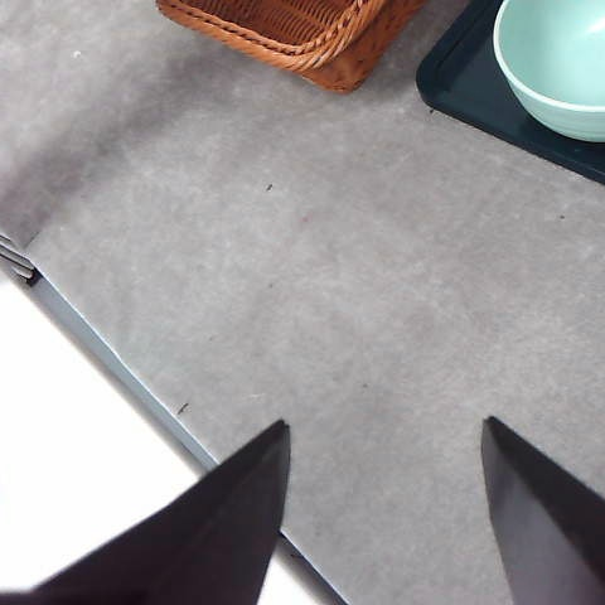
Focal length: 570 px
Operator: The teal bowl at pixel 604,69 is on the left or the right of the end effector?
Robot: Right, judging by the image.
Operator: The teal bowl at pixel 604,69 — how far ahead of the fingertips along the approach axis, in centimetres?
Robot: Around 26.3 cm forward.
